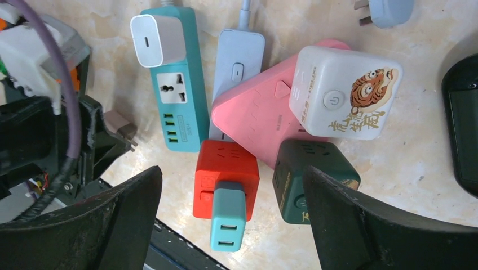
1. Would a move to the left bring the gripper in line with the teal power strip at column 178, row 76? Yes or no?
yes
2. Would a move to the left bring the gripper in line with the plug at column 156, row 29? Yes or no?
yes
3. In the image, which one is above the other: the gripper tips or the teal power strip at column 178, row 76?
the teal power strip at column 178, row 76
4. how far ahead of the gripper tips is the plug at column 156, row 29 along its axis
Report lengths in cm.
12 cm
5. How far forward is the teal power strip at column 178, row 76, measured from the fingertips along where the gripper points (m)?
0.14 m
